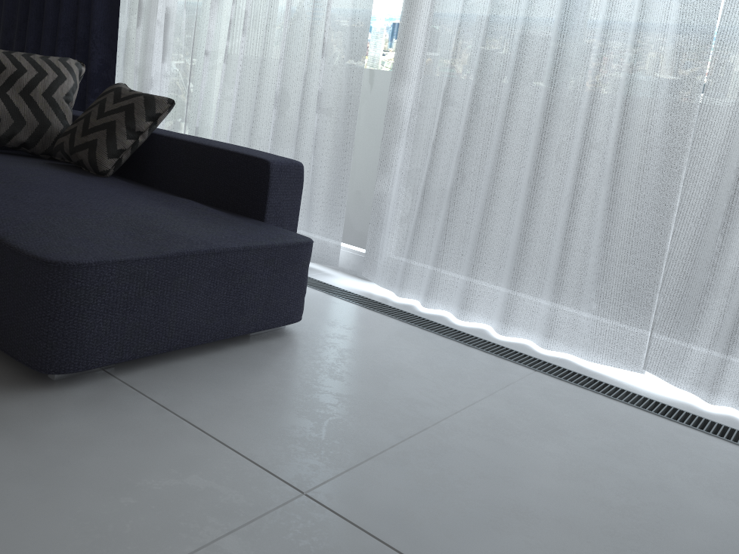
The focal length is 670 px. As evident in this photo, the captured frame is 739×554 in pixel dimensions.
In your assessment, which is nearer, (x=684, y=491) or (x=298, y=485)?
(x=298, y=485)

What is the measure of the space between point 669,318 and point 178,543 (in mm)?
1571

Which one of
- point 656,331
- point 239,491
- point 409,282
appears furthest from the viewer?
point 409,282

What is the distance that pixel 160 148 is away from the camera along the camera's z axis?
2.47 m

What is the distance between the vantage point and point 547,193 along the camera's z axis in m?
2.22

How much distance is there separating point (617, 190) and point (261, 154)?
1.16 meters

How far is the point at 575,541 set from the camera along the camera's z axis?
124 cm

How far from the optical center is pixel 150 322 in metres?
1.61

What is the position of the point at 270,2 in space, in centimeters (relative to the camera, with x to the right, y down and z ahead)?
(-45, -124, 293)

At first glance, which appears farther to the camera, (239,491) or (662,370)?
(662,370)

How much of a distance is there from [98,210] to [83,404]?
0.60 m

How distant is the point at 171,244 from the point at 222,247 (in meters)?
0.13

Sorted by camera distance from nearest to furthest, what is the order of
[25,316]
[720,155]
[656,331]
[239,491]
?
[239,491] < [25,316] < [720,155] < [656,331]

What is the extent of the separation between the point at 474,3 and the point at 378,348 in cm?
127

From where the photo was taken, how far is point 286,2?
284 cm

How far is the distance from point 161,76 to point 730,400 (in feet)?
9.58

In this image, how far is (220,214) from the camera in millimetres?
2065

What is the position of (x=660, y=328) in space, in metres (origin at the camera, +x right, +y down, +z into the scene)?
(0.89, 0.16, 2.05)

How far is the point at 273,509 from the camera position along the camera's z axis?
3.91ft

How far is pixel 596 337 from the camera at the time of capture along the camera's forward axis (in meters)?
2.16

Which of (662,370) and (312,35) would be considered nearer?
(662,370)

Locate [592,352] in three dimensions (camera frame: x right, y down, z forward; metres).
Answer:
(0.72, 0.24, 2.18)

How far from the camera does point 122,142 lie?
7.83ft
